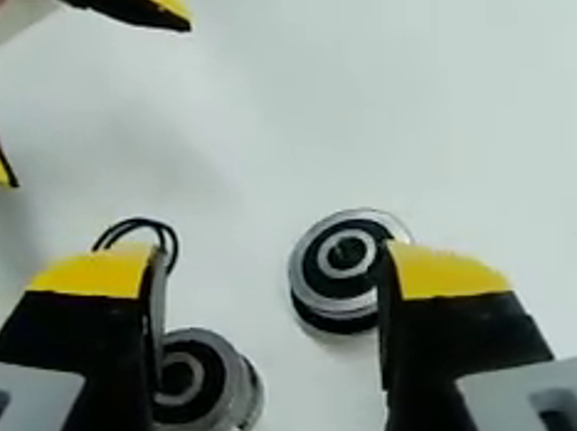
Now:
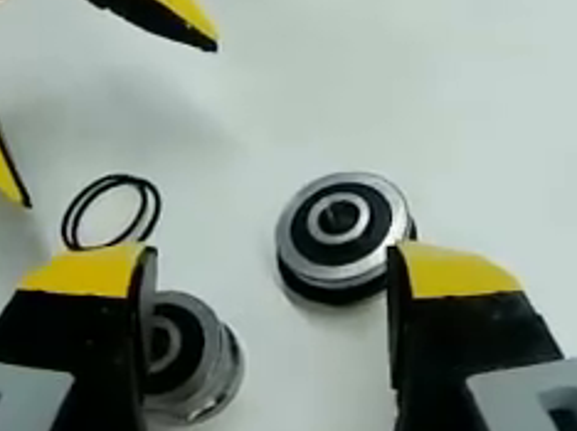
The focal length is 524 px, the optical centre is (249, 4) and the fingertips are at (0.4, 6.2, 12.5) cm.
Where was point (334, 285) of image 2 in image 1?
[346, 316]
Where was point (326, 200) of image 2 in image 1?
[335, 237]
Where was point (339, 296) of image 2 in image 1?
[350, 326]
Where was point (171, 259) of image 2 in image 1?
[189, 297]
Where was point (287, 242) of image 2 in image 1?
[299, 279]
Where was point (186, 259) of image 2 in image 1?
[205, 298]
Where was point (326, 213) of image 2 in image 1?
[335, 249]
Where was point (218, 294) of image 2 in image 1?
[236, 330]
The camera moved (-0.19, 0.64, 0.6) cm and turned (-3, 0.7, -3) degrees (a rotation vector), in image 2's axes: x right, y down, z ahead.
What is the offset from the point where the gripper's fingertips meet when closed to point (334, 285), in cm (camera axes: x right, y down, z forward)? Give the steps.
Match in image 1: (346, 316)
Lens distortion: too large to triangulate
Depth by eye ~ 13.2 cm
Right of the camera ~ 2.4 cm
Down from the camera ~ 8.0 cm
From the fingertips = (right, down, depth) - fingertips = (2.4, 8.0, 13.2) - (0.4, 6.2, 12.5) = (2.0, 1.8, 0.7) cm
Is that point where the fingertips would close? no
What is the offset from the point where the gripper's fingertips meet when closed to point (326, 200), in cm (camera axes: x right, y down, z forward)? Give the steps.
Match in image 1: (335, 237)
Lens distortion: too large to triangulate
Depth by eye ~ 15.4 cm
Right of the camera ~ 2.4 cm
Down from the camera ~ 6.1 cm
From the fingertips = (right, down, depth) - fingertips = (2.4, 6.1, 15.4) - (0.4, 6.2, 12.5) = (2.0, -0.1, 2.9) cm
Is that point where the fingertips would close? no
